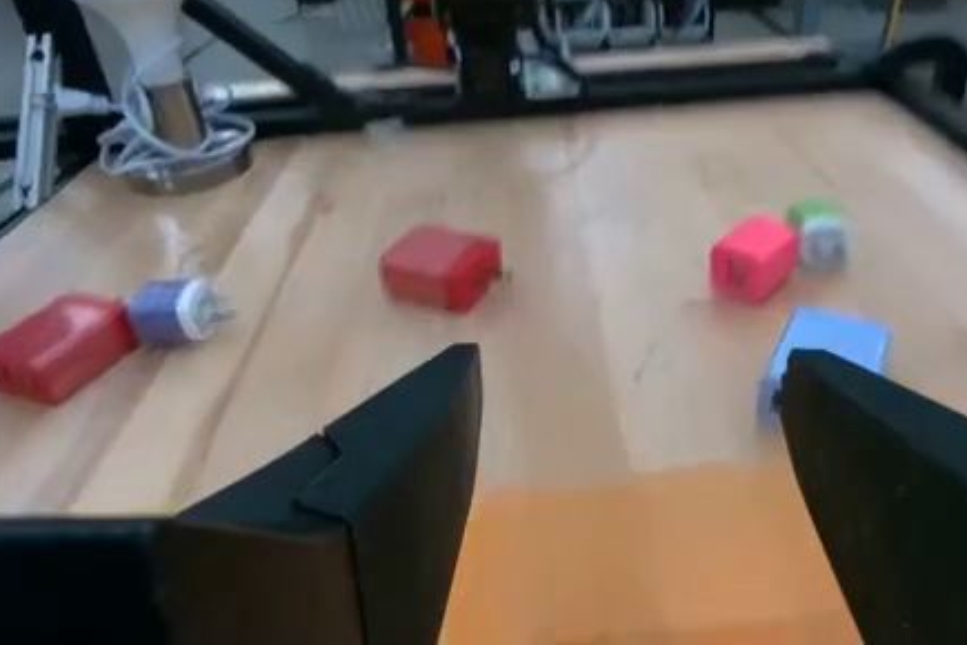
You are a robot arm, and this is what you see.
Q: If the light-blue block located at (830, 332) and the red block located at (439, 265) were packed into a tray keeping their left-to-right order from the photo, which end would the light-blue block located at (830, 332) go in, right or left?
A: right
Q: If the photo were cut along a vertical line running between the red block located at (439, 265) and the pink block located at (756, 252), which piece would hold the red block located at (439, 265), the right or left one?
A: left
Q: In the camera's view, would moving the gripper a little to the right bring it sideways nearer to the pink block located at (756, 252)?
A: yes
